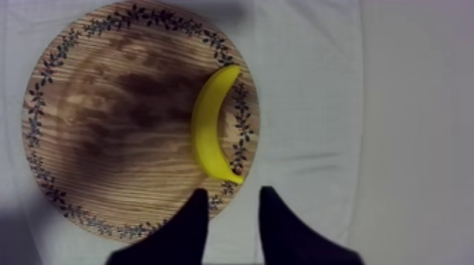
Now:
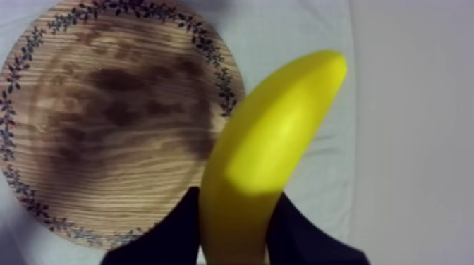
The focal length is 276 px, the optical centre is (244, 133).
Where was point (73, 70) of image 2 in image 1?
[103, 71]
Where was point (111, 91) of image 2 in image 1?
[136, 94]
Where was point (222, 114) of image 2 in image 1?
[236, 125]
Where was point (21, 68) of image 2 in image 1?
[55, 64]
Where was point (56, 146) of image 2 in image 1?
[81, 139]
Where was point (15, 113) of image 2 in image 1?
[45, 104]
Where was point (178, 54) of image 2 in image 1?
[201, 67]
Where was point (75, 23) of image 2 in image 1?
[109, 29]
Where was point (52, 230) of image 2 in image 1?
[66, 216]
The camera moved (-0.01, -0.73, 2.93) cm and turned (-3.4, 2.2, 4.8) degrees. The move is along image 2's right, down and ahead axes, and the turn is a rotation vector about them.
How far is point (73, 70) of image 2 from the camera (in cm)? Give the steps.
In image 1: (103, 71)
Lens distortion: too large to triangulate
Depth ≈ 24.6 cm
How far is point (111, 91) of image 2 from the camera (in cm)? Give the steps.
In image 1: (136, 94)
Lens distortion: too large to triangulate
Depth ≈ 27.0 cm
